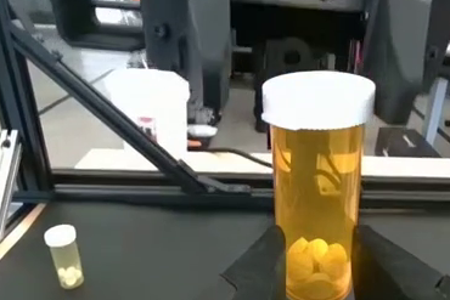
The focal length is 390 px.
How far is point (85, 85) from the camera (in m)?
0.483
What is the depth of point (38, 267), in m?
0.425
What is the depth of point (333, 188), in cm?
9.6
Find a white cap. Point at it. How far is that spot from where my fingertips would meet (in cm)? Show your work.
Where the fingertips would meet: pixel (316, 240), depth ≈ 10.9 cm
White cap: pixel (315, 100), depth ≈ 9.0 cm
Ahead = object depth - fingertip depth = 9.0 - 10.9 = -1.9 cm
Right of the fingertips ≈ -0.2 cm
Down from the fingertips ≈ -3.5 cm
Distance = sqrt(ahead^2 + right^2 + down^2) = sqrt((-1.9)^2 + (-0.2)^2 + (-3.5)^2) = 4.0 cm
